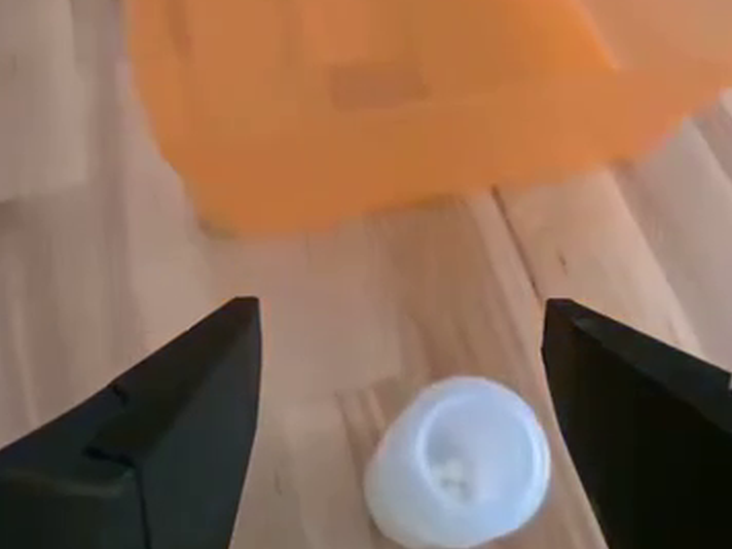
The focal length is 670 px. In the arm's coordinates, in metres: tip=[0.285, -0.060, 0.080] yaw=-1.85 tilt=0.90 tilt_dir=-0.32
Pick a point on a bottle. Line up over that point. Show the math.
Bottle: pixel (453, 432)
Where the gripper would land: (371, 443)
Offset right in the picture ~ 0.021 m
Offset up in the picture ~ 0.001 m
Picture right, in the arm's axes = (cos(yaw), sin(yaw)) = (cos(-1.85), sin(-1.85)) = (-0.276, -0.961)
Picture up, in the arm's axes = (-sin(yaw), cos(yaw)) = (0.961, -0.276)
Move = offset right * picture right + offset up * picture up = 0.021 * (-0.276, -0.961) + 0.001 * (0.961, -0.276) = (-0.005, -0.020) m
Goal = tip + move = (0.285, -0.060) + (-0.005, -0.020) = (0.280, -0.080) m
Distance to move = sqrt((-0.005)**2 + (-0.020)**2) = 0.021 m
Already lined up (within 0.02 m)? 0.021 >= 0.02, so no
